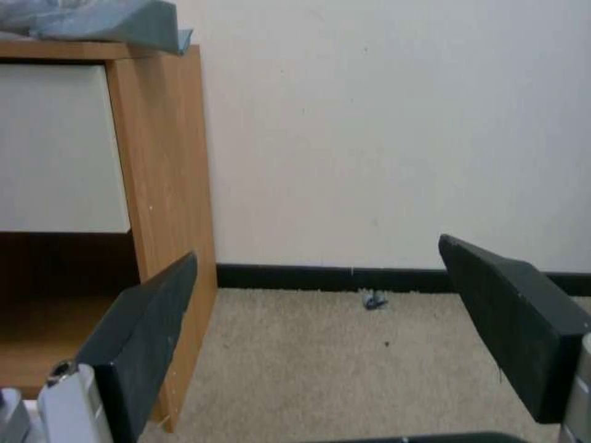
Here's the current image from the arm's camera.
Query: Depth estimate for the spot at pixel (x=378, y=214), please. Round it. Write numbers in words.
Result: twenty-nine inches
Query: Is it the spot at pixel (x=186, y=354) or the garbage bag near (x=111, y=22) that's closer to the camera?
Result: the garbage bag near (x=111, y=22)
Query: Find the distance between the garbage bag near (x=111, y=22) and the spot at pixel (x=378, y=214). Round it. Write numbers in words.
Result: twenty-three inches
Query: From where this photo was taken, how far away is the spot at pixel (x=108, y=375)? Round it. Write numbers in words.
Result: three inches
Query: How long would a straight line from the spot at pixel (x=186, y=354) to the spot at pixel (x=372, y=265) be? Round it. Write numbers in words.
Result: eighteen inches
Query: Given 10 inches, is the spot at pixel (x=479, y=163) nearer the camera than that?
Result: no
